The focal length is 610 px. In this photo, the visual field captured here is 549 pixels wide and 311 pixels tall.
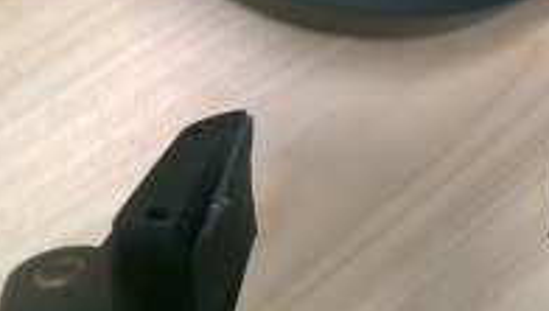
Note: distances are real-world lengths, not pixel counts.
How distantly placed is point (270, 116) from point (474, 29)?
0.06 meters

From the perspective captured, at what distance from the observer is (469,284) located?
0.509ft

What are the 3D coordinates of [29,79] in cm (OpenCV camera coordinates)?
(-5.8, -1.8, 15.3)

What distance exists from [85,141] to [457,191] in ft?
0.31

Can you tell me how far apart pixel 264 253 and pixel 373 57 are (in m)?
0.06

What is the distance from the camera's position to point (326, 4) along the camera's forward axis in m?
0.14

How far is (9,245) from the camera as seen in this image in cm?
15.4

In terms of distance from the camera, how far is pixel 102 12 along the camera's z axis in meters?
0.15

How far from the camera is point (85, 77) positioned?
6.02 inches

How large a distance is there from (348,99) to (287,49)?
0.066ft

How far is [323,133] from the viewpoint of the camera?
154mm

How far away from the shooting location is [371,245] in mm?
155

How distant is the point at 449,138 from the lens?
0.15 m

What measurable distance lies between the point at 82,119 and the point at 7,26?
28 mm

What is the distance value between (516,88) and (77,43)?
4.42 inches

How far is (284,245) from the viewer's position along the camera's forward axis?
0.506 feet

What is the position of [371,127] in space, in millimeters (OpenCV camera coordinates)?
(25, -7, 154)

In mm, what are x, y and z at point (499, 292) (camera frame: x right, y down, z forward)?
(59, 36, 155)
